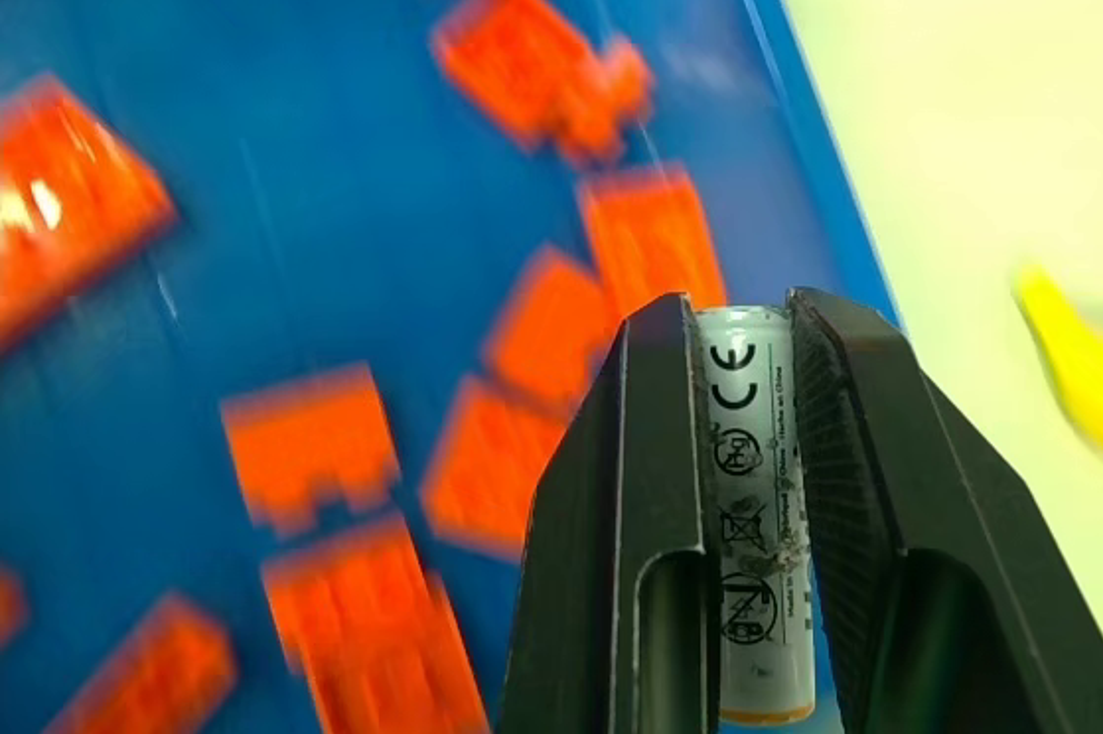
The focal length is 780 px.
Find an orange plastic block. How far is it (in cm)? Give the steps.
Location: (308, 440)
Edge pixels: (294, 384), (326, 500)
Apparent span = √((326 − 294)² + (500 − 384)²) = 120 px
Actual span ≈ 2.6 cm
Distance = focal length × actual span / apparent span = 780 × 2.6 / 120 = 16.9 cm
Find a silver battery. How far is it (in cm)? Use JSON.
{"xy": [764, 628], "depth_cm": 8.7}
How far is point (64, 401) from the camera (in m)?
0.153
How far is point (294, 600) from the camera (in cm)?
15.8
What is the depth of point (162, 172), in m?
0.170
